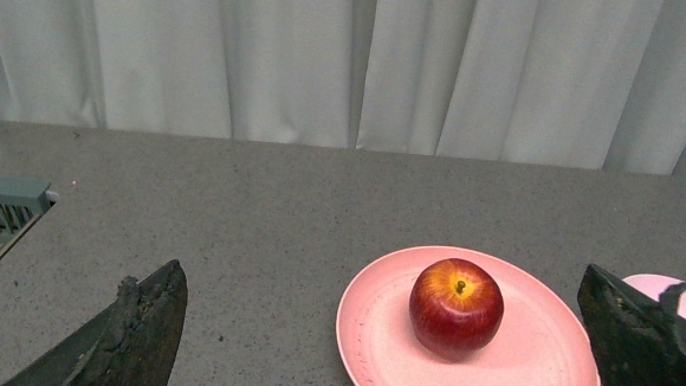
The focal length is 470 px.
<question>Is the glossy dark-red apple near (455, 297) more than 53 millimetres wide, edge to edge?
(A) No
(B) Yes</question>
<answer>(B)</answer>
<question>Compute the depth of the glossy dark-red apple near (455, 297) in camera coordinates.
(A) 577 millimetres
(B) 388 millimetres</question>
<answer>(B)</answer>
